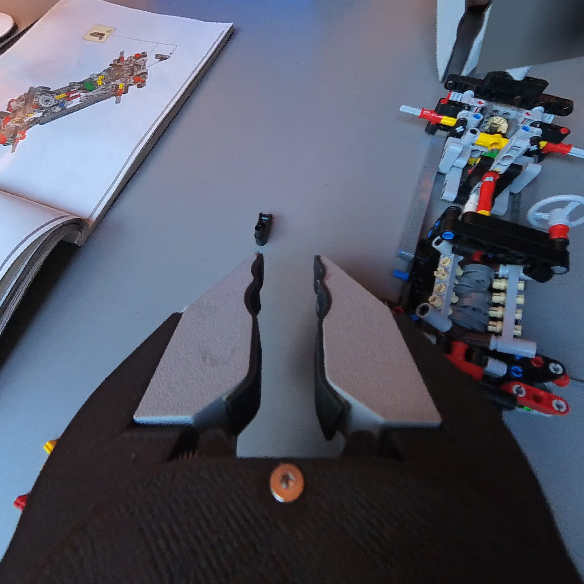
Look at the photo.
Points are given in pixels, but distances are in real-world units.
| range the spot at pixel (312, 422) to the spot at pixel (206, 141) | 0.22 metres |
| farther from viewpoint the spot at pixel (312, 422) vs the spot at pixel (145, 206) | the spot at pixel (145, 206) |
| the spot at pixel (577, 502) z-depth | 0.14 metres |
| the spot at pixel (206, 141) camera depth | 0.23 metres |
